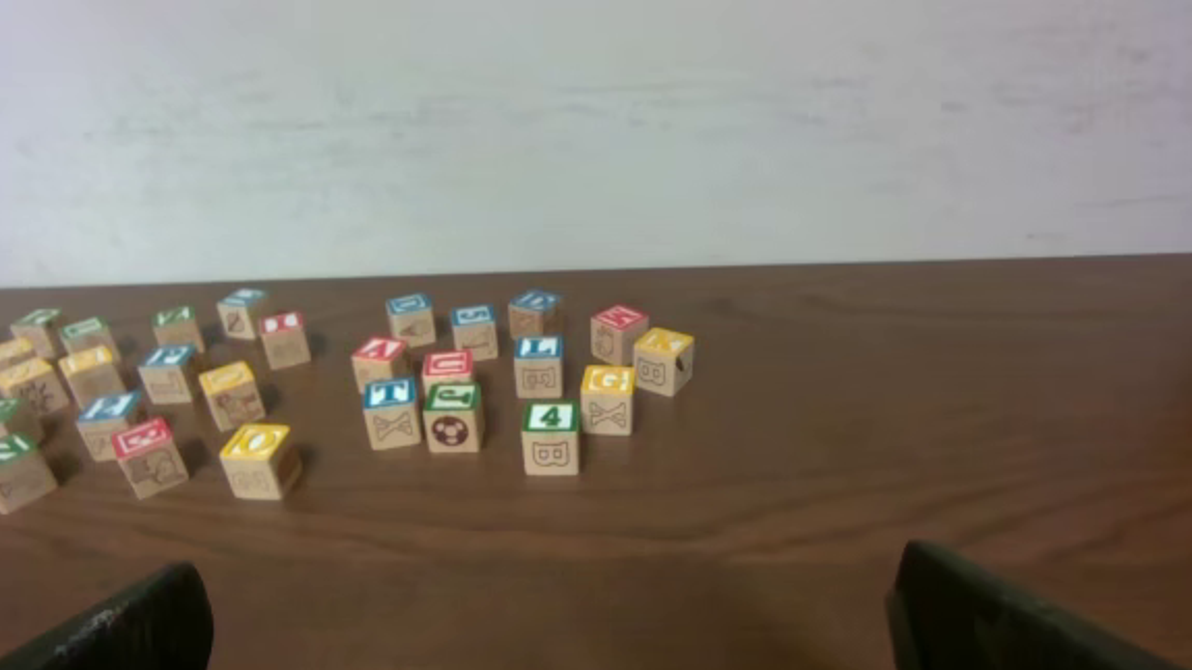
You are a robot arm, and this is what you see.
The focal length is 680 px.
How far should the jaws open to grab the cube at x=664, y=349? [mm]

37 millimeters.

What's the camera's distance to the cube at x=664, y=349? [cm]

42.7 centimeters.

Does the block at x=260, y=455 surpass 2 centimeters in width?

Yes.

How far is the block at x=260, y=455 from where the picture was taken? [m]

0.358 meters.

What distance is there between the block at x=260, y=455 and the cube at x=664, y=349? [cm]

24.6 centimeters.

